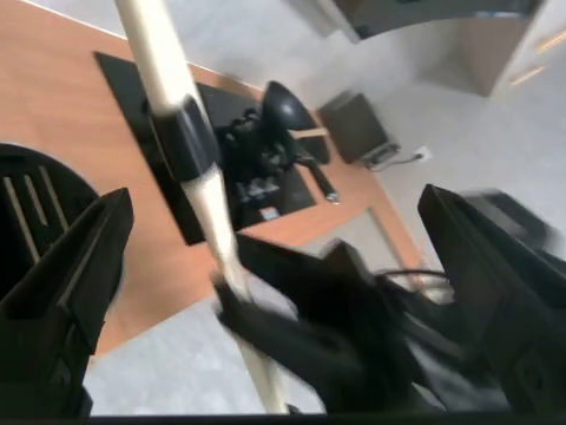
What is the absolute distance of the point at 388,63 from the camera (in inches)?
62.09

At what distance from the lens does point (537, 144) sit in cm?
168.9

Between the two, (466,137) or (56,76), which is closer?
(56,76)

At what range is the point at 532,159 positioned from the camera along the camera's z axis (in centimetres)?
172.8

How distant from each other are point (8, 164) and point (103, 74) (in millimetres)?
538

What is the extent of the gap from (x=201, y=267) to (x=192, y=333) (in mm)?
1086

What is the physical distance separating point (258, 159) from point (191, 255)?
1.175 feet

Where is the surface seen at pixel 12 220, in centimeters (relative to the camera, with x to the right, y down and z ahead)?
(-17.0, 0.5, 22.5)

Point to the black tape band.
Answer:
(188,124)

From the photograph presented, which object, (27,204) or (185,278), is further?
(185,278)

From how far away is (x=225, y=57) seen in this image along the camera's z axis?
1023 mm

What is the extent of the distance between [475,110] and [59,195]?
187.3 centimetres

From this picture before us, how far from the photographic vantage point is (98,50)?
72.2 cm

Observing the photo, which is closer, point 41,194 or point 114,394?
point 41,194

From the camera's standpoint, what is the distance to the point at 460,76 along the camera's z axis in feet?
5.848

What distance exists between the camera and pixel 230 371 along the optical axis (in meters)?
1.730

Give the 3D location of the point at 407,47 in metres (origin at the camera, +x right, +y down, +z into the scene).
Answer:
(0.483, -0.643, 1.537)

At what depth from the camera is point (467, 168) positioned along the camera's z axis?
6.143ft
